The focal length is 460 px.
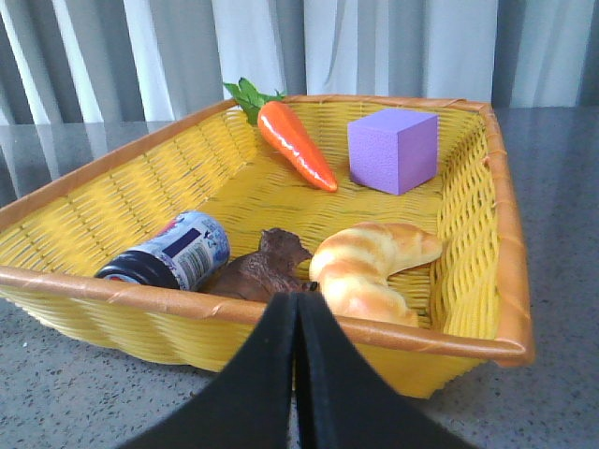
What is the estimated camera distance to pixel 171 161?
41.2 centimetres

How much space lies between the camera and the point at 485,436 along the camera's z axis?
8.46 inches

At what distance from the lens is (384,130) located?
0.404 m

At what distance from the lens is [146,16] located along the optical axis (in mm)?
672

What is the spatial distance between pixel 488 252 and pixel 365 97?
319mm

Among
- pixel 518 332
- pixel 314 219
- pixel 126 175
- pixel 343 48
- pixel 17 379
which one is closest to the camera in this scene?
pixel 518 332

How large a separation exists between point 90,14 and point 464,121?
57.3 cm

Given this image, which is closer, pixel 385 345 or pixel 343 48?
pixel 385 345

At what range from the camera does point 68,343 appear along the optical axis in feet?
0.936

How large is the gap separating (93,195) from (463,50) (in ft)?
1.809

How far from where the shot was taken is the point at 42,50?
2.426 feet

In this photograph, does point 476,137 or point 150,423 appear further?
point 476,137

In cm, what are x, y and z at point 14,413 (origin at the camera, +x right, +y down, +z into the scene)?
(-14.5, 10.3, 23.9)

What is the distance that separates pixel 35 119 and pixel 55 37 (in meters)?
0.145

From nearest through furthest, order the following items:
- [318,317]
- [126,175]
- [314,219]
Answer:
[318,317] → [126,175] → [314,219]

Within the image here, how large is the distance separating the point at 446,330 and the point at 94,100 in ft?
2.291

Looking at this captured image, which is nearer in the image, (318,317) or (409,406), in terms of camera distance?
(409,406)

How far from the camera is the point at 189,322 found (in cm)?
20.4

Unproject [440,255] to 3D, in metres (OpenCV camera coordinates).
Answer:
(0.098, 0.029, 0.316)

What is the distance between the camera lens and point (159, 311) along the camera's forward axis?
19.4 cm

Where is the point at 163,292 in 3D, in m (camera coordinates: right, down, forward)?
(-0.056, 0.033, 0.194)

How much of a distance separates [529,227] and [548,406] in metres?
0.184

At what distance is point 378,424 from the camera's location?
6.1cm
